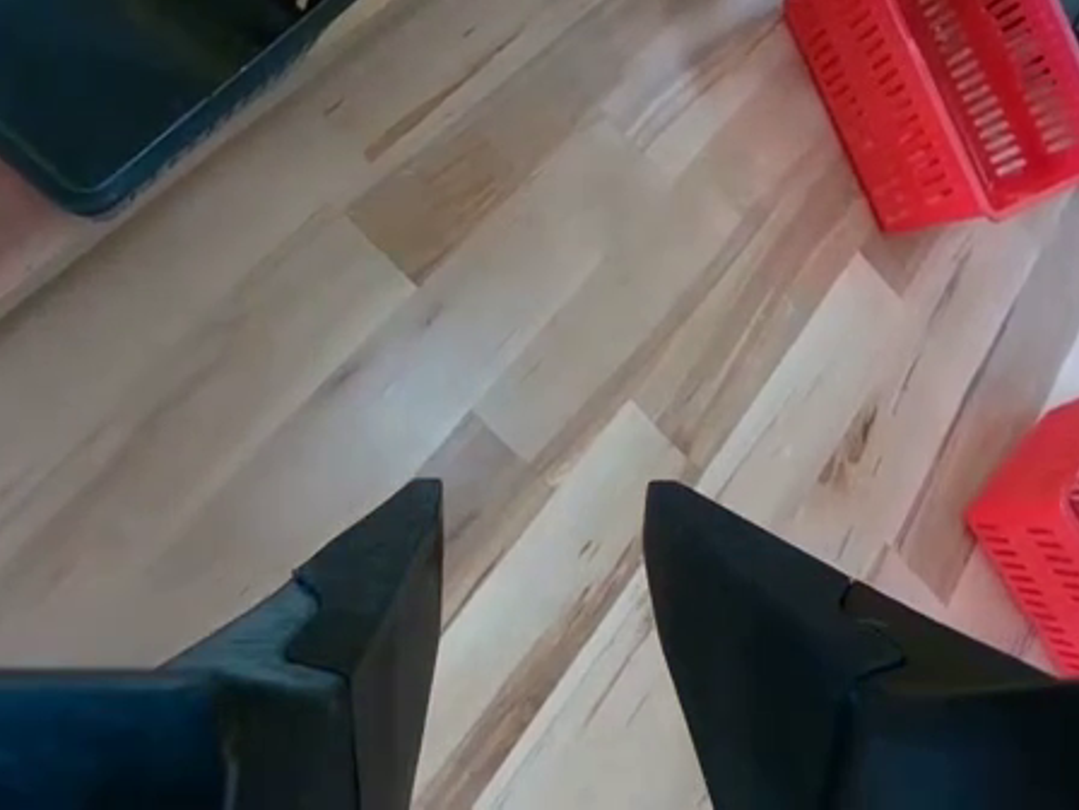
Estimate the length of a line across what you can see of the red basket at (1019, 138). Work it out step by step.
Physical span ≈ 12.6 cm
Edge pixels: (831, 119), (1063, 12)
Span in pixels = √((1063 − 831)² + (119 − 12)²) = 255 px
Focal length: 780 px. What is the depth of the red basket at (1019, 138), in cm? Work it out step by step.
Depth = focal length × physical span ÷ span in pixels = 780 × 12.6 ÷ 255 = 38.5 cm
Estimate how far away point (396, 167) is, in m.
0.29
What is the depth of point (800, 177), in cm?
36.8
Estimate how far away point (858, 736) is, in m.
0.06
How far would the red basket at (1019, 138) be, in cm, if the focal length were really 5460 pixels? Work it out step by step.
Depth = focal length × physical span ÷ span in pixels = 5460 × 12.6 ÷ 255 = 269.8 cm
